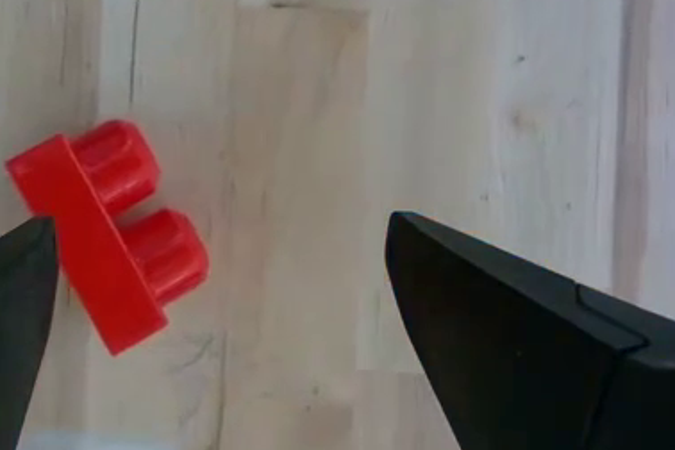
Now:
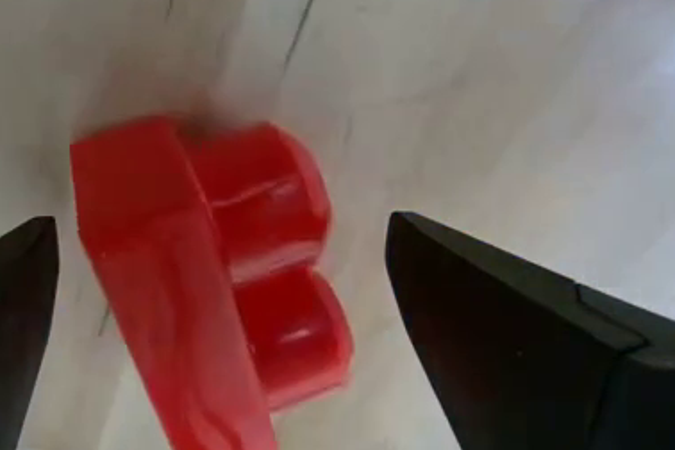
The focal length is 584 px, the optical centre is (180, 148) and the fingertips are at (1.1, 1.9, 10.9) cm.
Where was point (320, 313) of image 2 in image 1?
[178, 232]
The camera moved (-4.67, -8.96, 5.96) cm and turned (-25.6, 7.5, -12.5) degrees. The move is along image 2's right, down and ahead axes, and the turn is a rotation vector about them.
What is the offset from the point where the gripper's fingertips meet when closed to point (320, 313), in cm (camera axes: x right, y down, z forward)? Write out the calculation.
In image 1: (178, 232)
Lens distortion: small
Without the rotation = (178, 232) rotated by (25.6, -7.5, 12.5) degrees = (110, -45)
Shift in y = -45 - 313 = -358 px
Pixels from centre = -45 - 148 = -193 px
Depth = (focal length * move down - pixels from centre * move ahead) / shift = (584 * (-8.96) - (-193) * 5.96) / (-358) = (-5232.64 - (-1150.28)) / (-358) = -4082.36 / (-358) = 11.4 cm
Right of the camera = (x - centre x) * depth / focal length = (320 - 180) * 11.4 / 584 = 2.7 cm
Down from the camera = (y - centre y) * depth / focal length = (313 - 148) * 11.4 / 584 = 3.2 cm
Offset = (right, down, depth) - fingertips = (2.7, 3.2, 11.4) - (1.1, 1.9, 10.9) = (1.6, 1.3, 0.5) cm
Would closing now pinch that exact spot? maybe
